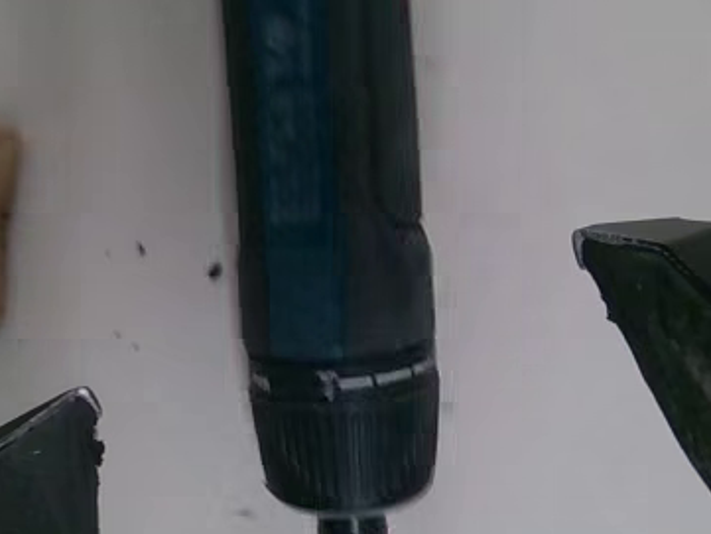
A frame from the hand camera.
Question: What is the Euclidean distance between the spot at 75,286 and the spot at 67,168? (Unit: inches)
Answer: It comes to 1.0 inches.

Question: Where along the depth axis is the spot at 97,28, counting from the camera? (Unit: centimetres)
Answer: It's about 15.2 centimetres away.

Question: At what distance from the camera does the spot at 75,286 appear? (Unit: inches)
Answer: The depth is 6.3 inches.

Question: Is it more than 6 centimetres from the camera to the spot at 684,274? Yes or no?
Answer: Yes

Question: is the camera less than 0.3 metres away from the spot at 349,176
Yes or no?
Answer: Yes

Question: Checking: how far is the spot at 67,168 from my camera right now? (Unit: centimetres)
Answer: The depth is 15.6 centimetres.

